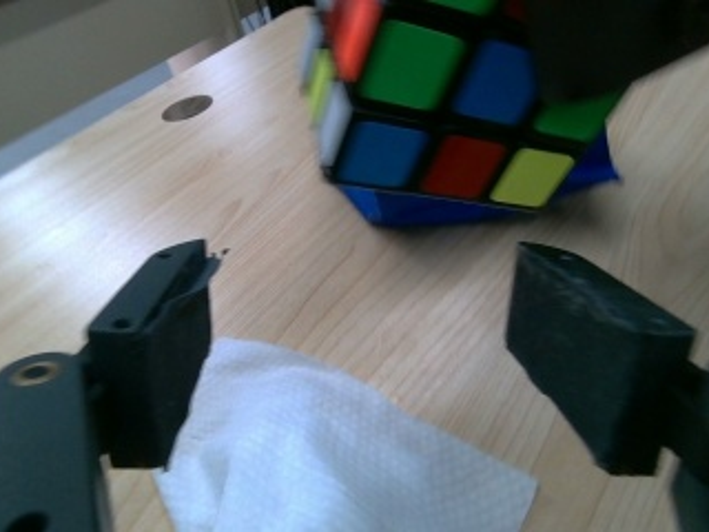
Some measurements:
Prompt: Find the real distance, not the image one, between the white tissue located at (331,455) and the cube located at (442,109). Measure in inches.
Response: approximately 5.1 in

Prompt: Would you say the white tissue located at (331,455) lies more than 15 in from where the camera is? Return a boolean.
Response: false

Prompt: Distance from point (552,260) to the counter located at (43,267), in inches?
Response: approximately 11.9 in

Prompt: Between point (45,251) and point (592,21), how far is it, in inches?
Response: approximately 12.8 in

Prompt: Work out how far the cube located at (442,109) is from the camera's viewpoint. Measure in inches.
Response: approximately 3.8 in

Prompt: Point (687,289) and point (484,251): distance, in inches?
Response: approximately 3.2 in

